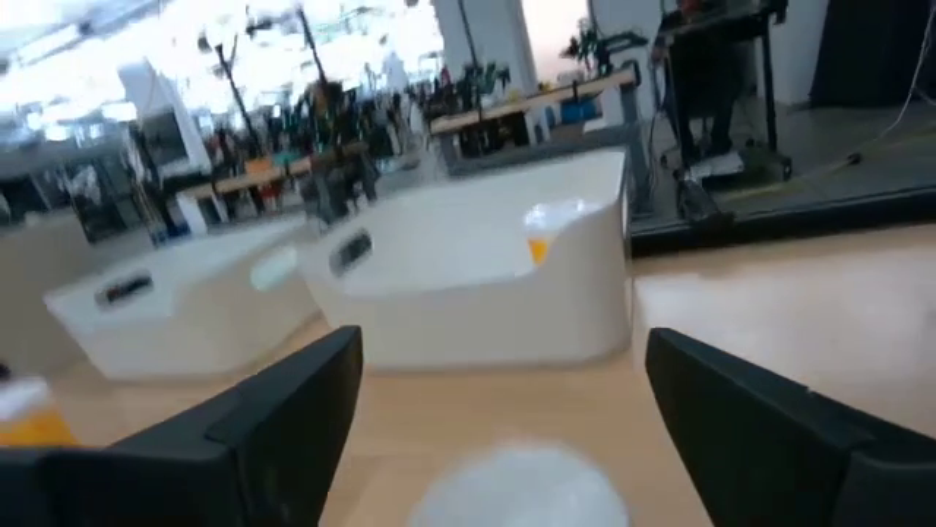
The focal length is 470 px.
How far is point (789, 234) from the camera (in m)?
0.319
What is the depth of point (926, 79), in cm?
282.6
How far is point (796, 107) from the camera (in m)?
3.741
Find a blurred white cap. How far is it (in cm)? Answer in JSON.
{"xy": [515, 491], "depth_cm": 18.7}
